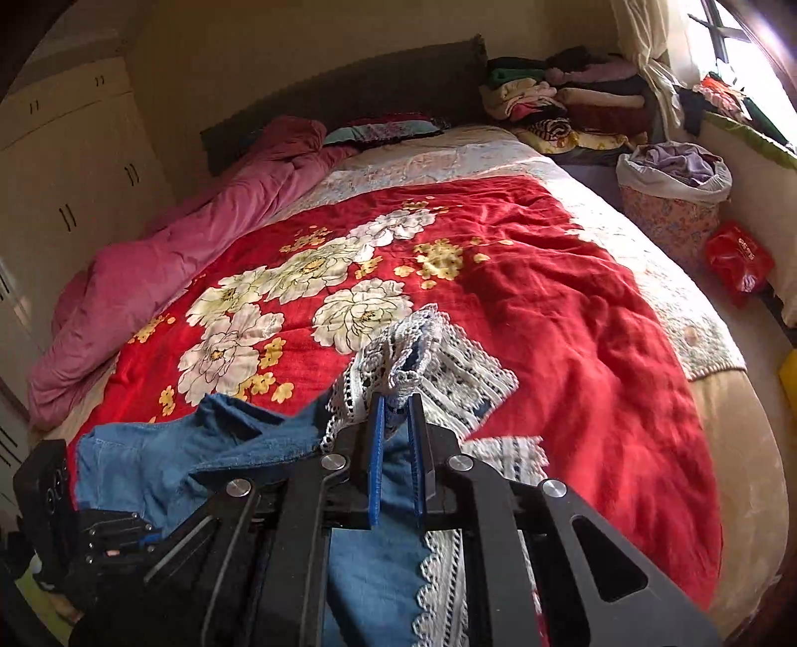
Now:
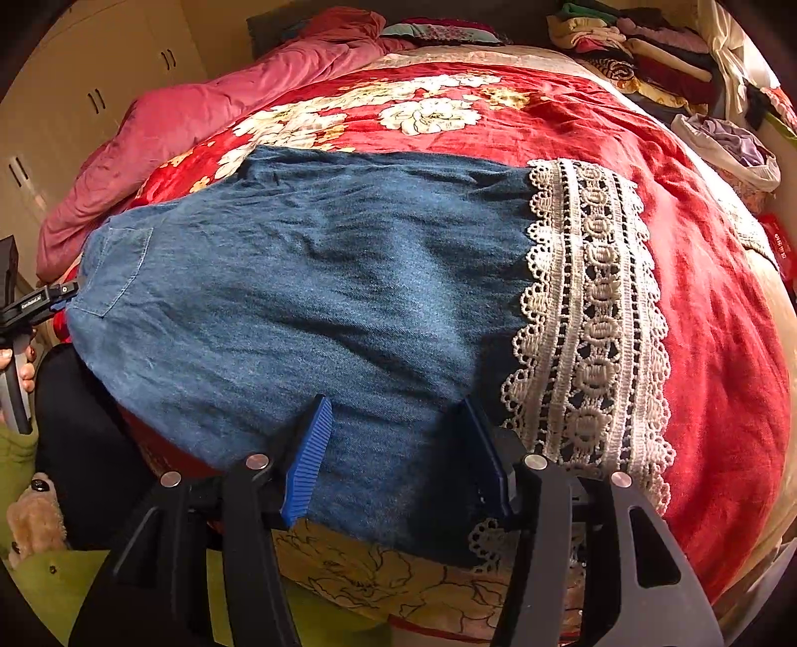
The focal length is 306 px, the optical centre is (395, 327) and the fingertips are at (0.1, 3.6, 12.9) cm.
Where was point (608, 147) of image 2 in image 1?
[543, 346]
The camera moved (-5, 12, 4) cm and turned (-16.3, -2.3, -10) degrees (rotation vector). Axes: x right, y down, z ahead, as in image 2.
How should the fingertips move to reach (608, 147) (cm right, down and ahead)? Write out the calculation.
In image 1: (543, 346)
Lens distortion: too large to triangulate
Depth ≈ 17.2 cm
Right of the camera ≈ 17.5 cm
Down from the camera ≈ -14.7 cm
From the fingertips = (right, down, depth) − fingertips = (17.5, -14.7, 17.2) − (0.1, 3.6, 12.9) = (17.4, -18.3, 4.3) cm
Between the fingers? no
